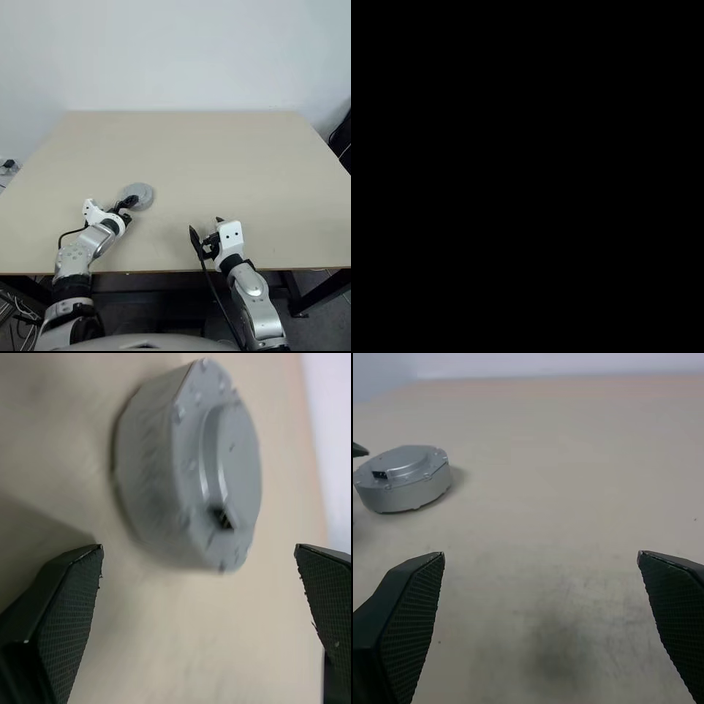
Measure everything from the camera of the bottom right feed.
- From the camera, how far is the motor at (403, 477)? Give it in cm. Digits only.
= 24.7
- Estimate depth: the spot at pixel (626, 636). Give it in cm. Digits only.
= 15.2
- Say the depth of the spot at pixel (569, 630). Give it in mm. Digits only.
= 157
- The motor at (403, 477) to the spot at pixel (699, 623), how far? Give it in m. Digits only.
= 0.240
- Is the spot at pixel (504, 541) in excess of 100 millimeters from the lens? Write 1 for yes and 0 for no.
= 1
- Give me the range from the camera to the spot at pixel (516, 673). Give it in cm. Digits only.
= 13.9
